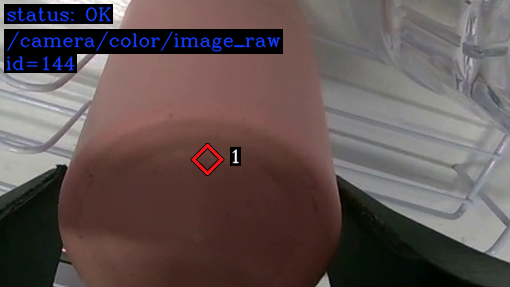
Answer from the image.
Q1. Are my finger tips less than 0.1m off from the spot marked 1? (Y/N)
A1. Y

